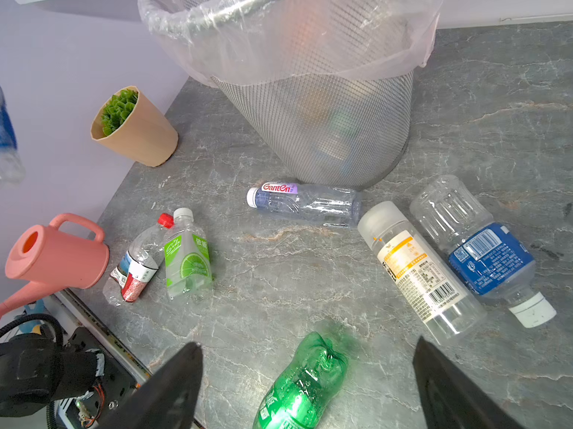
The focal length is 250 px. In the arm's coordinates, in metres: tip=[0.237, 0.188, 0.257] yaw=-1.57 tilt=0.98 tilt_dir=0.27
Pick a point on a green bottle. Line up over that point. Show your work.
Green bottle: pixel (307, 384)
Spot straight below the gripper: (378, 348)
Offset right in the picture ≈ -0.072 m
Offset up in the picture ≈ -0.032 m
Picture right, in the arm's axes = (cos(yaw), sin(yaw)) = (cos(-1.57), sin(-1.57)) = (0.001, -1.000)
Picture up, in the arm's axes = (-sin(yaw), cos(yaw)) = (1.000, 0.001)
Move = offset right × picture right + offset up × picture up = -0.072 × (0.001, -1.000) + (-0.032) × (1.000, 0.001) = (-0.032, 0.072) m
Target = tip + move = (0.237, 0.188) + (-0.032, 0.072) = (0.205, 0.260) m
Length of the move = √((-0.032)² + 0.072²) = 0.079 m
Lined up to begin with (within 0.02 m)? 0.079 ≥ 0.02, so no
